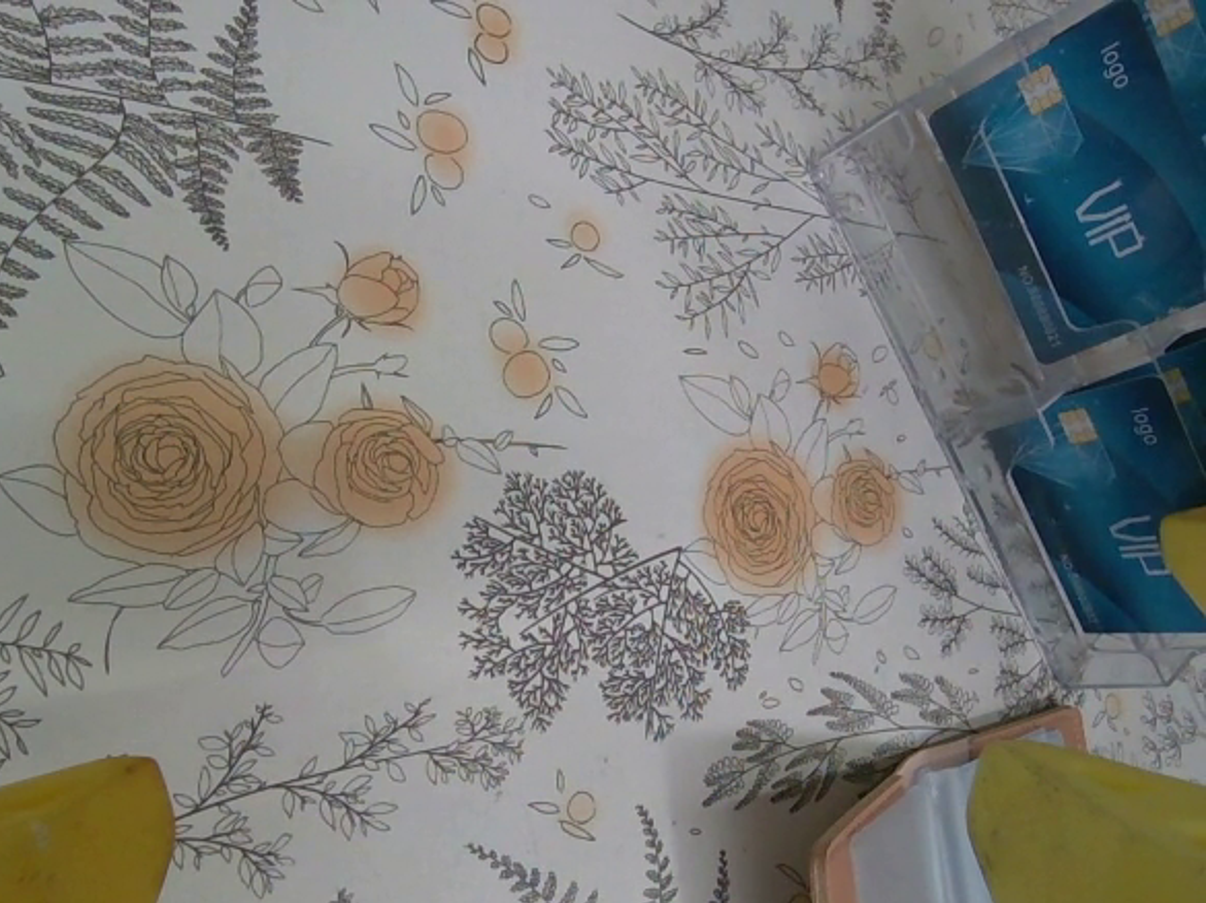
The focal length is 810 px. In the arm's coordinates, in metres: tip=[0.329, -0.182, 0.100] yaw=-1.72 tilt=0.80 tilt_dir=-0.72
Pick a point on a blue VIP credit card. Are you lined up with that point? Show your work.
Blue VIP credit card: pixel (1075, 155)
Going straight down, the gripper lands at: (372, 733)
Offset right in the image ≈ 0.181 m
Offset up in the image ≈ 0.153 m
Image right, in the arm's axes = (cos(yaw), sin(yaw)) = (cos(-1.72), sin(-1.72)) = (-0.149, -0.989)
Image up, in the arm's axes = (-sin(yaw), cos(yaw)) = (0.989, -0.149)
Move = offset right × image right + offset up × image up = 0.181 × (-0.149, -0.989) + 0.153 × (0.989, -0.149) = (0.124, -0.202) m
New position = tip + move = (0.329, -0.182) + (0.124, -0.202) = (0.453, -0.384) m
Length of the move = √(0.124² + (-0.202)²) = 0.237 m
Lined up (within 0.02 m)? 0.237 ≥ 0.02, so no
